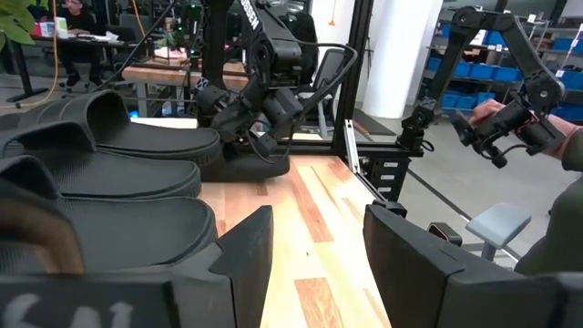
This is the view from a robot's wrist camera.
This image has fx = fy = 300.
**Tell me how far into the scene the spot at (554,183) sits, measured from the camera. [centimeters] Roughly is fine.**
337 cm

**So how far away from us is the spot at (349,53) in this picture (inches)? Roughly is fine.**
29 in

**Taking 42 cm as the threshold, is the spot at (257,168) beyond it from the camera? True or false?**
true

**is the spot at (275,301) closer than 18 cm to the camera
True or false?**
false

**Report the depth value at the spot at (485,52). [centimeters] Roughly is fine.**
510 cm

